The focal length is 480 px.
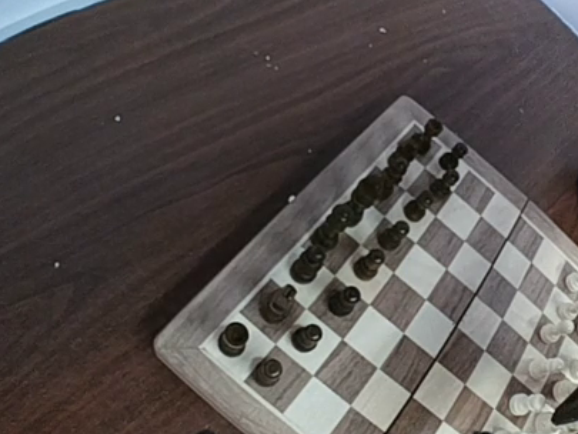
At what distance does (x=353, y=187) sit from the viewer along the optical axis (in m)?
0.346

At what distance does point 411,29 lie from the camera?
481 millimetres

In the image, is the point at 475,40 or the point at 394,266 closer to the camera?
the point at 394,266

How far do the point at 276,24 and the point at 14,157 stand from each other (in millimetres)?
264

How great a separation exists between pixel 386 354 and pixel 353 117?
0.207 meters

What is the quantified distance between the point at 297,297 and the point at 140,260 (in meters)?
0.109

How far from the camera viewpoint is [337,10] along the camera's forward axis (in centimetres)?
46.6

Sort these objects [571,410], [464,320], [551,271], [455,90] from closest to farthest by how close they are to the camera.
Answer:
[571,410]
[464,320]
[551,271]
[455,90]

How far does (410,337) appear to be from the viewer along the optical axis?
30.5 cm

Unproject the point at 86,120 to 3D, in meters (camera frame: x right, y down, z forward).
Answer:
(-0.159, -0.074, 0.349)

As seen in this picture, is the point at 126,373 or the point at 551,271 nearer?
the point at 126,373

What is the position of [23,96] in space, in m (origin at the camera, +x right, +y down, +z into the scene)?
(-0.219, -0.096, 0.346)

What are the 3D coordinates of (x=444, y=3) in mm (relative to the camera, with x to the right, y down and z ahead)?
(184, -259, 520)

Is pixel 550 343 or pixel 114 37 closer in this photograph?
pixel 550 343

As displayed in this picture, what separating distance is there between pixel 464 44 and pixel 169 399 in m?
0.461

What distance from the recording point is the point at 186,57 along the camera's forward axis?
0.395m

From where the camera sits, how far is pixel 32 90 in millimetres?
350

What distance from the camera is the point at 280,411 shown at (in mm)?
269

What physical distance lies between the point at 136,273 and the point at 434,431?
0.726 feet

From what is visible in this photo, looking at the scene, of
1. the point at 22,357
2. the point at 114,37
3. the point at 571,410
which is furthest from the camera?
the point at 114,37

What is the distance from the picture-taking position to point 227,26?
42.1 centimetres

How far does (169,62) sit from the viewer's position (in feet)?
1.278

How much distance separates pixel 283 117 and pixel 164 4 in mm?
167
